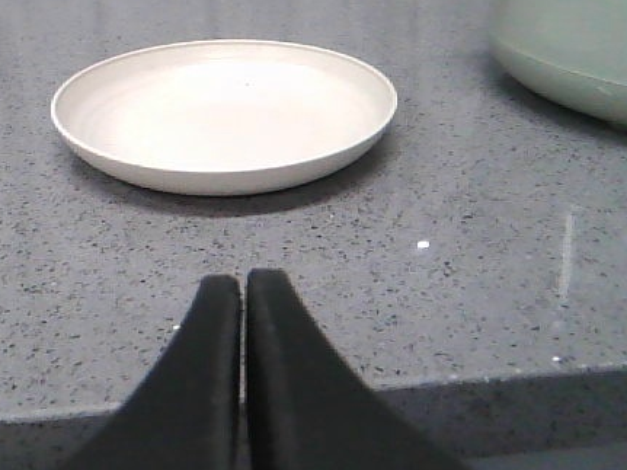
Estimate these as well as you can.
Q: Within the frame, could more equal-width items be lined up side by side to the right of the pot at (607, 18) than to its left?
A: No.
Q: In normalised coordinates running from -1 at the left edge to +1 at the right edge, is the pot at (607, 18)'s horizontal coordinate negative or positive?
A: Positive.
